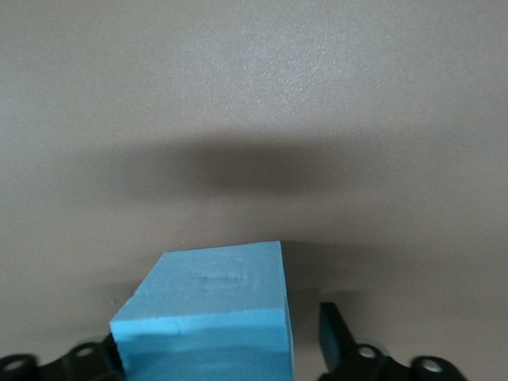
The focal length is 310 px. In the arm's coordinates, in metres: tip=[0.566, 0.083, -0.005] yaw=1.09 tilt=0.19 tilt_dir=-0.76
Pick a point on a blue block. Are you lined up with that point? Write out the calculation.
Blue block: at (207, 317)
Spot straight below the gripper: (237, 305)
Offset right in the picture ≈ -0.002 m
Offset up in the picture ≈ 0.038 m (measured parallel to the ground, though from here the point appears below the landing spot)
Picture right, in the arm's axes = (cos(yaw), sin(yaw)) = (cos(1.09), sin(1.09)) = (0.462, 0.887)
Picture up, in the arm's axes = (-sin(yaw), cos(yaw)) = (-0.887, 0.462)
Move = offset right · picture right + offset up · picture up = -0.002 · (0.462, 0.887) + 0.038 · (-0.887, 0.462) = (-0.035, 0.016) m
Goal = tip + move = (0.566, 0.083) + (-0.035, 0.016) = (0.531, 0.099) m
Distance to move = √((-0.035)² + 0.016²) = 0.038 m
Lined up (within 0.02 m)? 0.038 ≥ 0.02, so no
